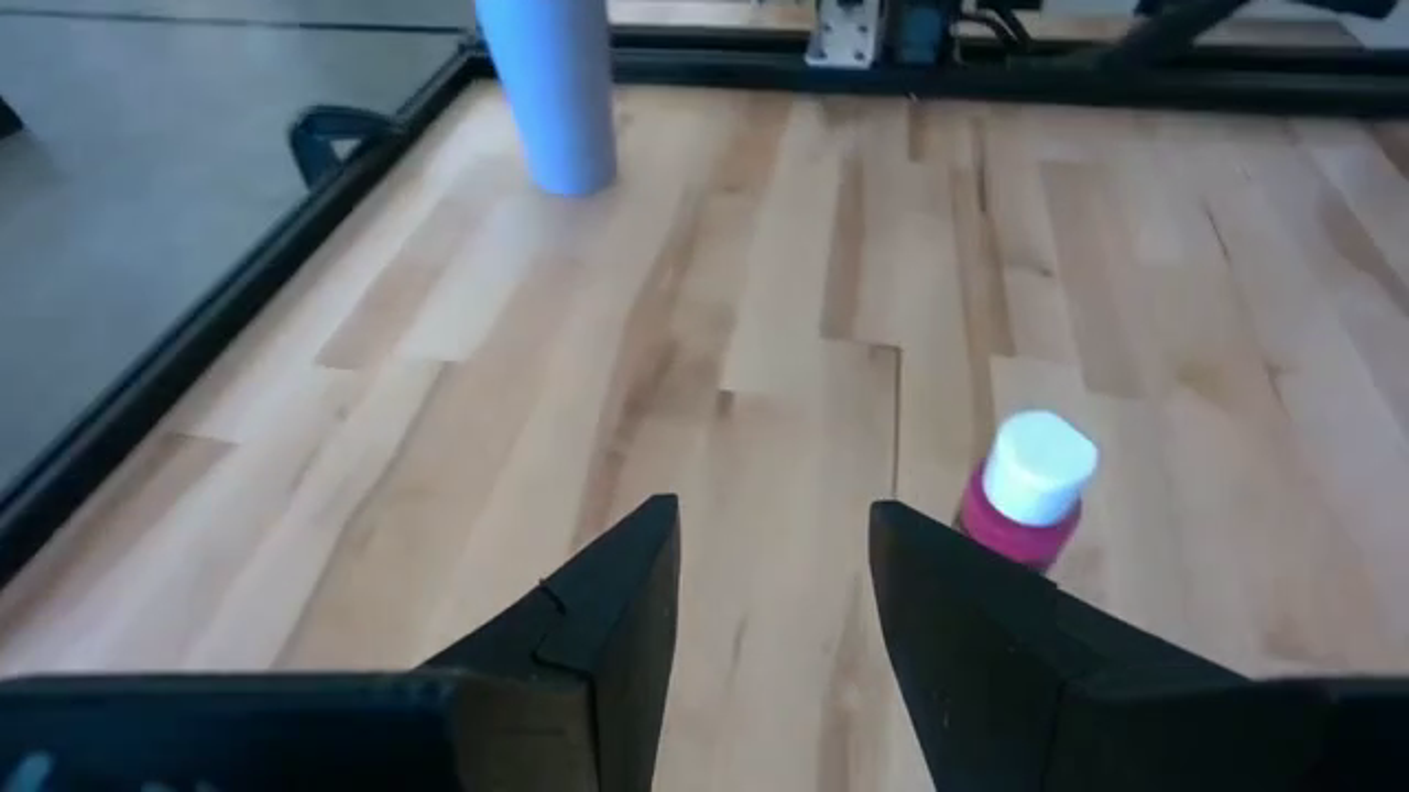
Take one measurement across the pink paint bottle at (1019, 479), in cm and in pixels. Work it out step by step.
Real size ≈ 2.9 cm
Endpoints: (984, 462), (1079, 510)
Apparent size = sqrt((1079 - 984)^2 + (510 - 462)^2) = 106 px
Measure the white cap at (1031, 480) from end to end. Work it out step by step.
Real size ≈ 3.1 cm
Endpoints: (1013, 517), (1062, 419)
Apparent size = sqrt((1062 - 1013)^2 + (517 - 419)^2) = 110 px
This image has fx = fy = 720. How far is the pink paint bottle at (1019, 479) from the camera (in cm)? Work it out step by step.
Distance from the camera = focal length * real size / apparent size = 720 * 2.9 / 106 = 19.7 cm
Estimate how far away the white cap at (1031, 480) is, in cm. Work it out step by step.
Distance from the camera = focal length * real size / apparent size = 720 * 3.1 / 110 = 20.3 cm
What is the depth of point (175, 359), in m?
0.36
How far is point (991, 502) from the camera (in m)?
0.21
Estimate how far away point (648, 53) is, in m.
0.58
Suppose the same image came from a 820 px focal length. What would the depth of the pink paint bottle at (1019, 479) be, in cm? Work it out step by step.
Distance from the camera = focal length * real size / apparent size = 820 * 2.9 / 106 = 22.4 cm
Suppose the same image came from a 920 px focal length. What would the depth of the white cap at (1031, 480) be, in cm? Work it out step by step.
Distance from the camera = focal length * real size / apparent size = 920 * 3.1 / 110 = 25.9 cm
